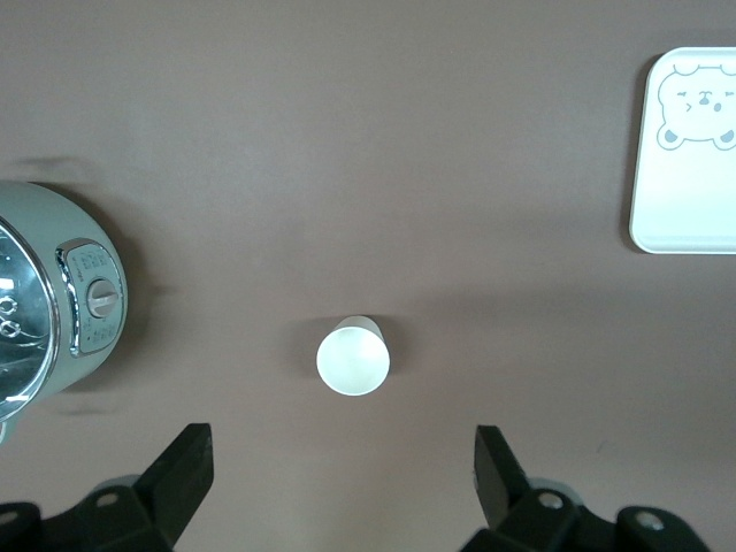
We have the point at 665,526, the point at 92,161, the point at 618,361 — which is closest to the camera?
the point at 665,526

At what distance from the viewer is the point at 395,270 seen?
1.758ft

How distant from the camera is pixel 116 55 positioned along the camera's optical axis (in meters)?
0.49

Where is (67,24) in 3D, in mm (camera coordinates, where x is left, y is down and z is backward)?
(336, -283, -488)

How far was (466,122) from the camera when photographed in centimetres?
50.0

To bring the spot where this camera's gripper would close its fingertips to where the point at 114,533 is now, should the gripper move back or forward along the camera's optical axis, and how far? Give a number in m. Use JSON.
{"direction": "back", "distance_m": 0.074}

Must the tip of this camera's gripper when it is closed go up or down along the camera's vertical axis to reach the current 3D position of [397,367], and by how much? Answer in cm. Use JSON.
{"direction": "down", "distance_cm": 4.6}

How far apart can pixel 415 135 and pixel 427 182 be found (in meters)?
0.05

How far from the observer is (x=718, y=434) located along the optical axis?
568mm

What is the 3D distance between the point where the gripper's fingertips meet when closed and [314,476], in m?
0.48

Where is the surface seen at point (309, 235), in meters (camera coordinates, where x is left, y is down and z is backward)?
(0.073, -0.054, -0.529)

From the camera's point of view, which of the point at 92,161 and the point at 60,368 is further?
the point at 92,161

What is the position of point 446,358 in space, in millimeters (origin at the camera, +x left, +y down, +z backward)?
(-94, 96, -556)

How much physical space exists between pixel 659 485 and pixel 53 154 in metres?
0.86

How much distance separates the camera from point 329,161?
0.51m

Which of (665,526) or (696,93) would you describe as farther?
(696,93)

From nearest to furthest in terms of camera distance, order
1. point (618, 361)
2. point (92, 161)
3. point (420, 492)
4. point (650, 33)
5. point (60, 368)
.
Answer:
point (60, 368)
point (650, 33)
point (92, 161)
point (618, 361)
point (420, 492)

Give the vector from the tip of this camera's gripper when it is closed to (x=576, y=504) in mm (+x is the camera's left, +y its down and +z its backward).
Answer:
(-58, -10, 62)

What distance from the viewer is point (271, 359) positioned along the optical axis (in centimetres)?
56.2

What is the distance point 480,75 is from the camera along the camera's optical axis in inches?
19.30

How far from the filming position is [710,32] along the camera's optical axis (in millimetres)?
477

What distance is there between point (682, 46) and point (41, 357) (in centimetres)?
77.6

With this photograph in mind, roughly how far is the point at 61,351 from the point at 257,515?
34.0cm

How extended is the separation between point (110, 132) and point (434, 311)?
43.2 cm

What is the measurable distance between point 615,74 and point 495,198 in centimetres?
18.5

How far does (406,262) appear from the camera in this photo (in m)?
0.53

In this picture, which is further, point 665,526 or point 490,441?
point 490,441
